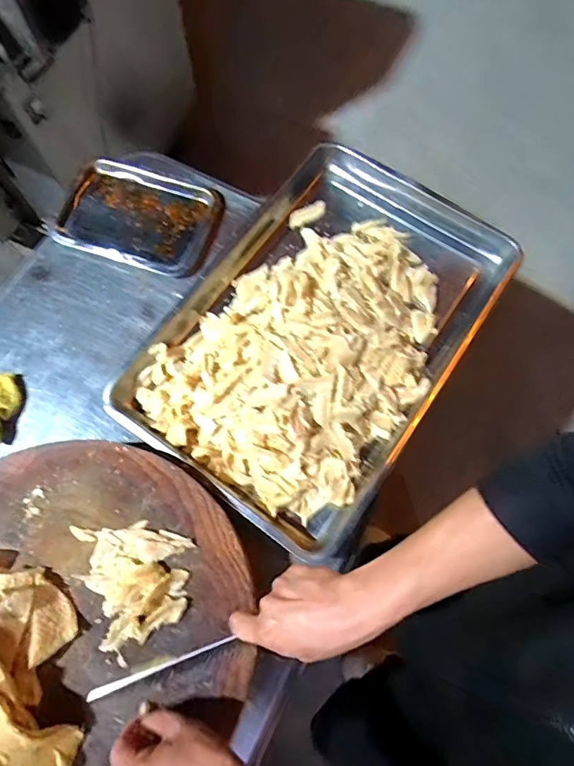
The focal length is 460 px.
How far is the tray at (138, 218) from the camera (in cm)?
80.2
